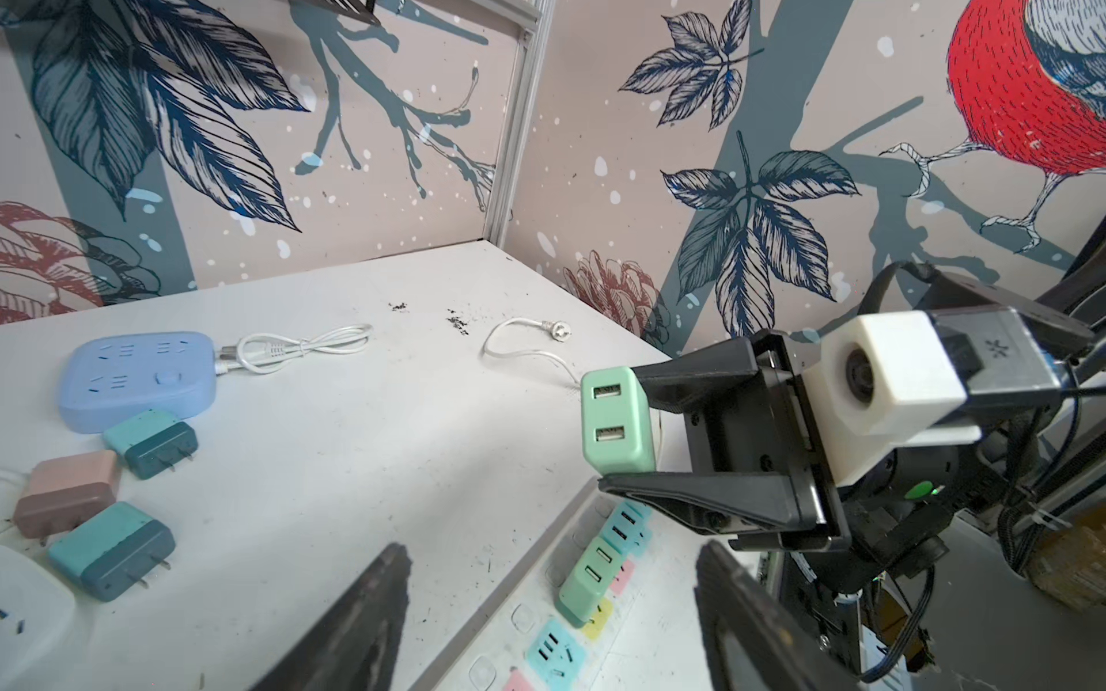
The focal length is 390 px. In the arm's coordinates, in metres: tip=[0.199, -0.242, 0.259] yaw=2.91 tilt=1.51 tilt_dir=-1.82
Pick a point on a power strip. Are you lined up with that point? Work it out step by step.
Power strip: pixel (527, 651)
Where the gripper would land if it went straight down: below the picture
Gap right in the picture ~ 0.046 m
Gap up in the picture ~ 0.074 m
Picture right, in the arm's axes = (cos(yaw), sin(yaw)) = (cos(2.91), sin(2.91)) = (-0.973, 0.230)
Picture up, in the arm's axes = (-sin(yaw), cos(yaw)) = (-0.230, -0.973)
Move = gap right * picture right + gap up * picture up = 0.046 * (-0.973, 0.230) + 0.074 * (-0.230, -0.973) = (-0.062, -0.061) m
New position = tip + move = (0.199, -0.242) + (-0.062, -0.061) = (0.137, -0.303) m
Distance to move = sqrt((-0.062)**2 + (-0.061)**2) = 0.087 m
Lined up (within 0.02 m)? 0.087 >= 0.02, so no
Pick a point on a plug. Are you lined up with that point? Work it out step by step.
Plug: pixel (612, 394)
Where the gripper would land if it went straight down: below the picture
Gap right in the picture ~ 0.033 m
Gap up in the picture ~ 0.082 m
Picture right, in the arm's axes = (cos(yaw), sin(yaw)) = (cos(2.91), sin(2.91)) = (-0.973, 0.230)
Picture up, in the arm's axes = (-sin(yaw), cos(yaw)) = (-0.230, -0.973)
Move = gap right * picture right + gap up * picture up = 0.033 * (-0.973, 0.230) + 0.082 * (-0.230, -0.973) = (-0.051, -0.072) m
New position = tip + move = (0.199, -0.242) + (-0.051, -0.072) = (0.148, -0.314) m
Distance to move = sqrt((-0.051)**2 + (-0.072)**2) = 0.088 m
Lined up (within 0.02 m)? 0.088 >= 0.02, so no
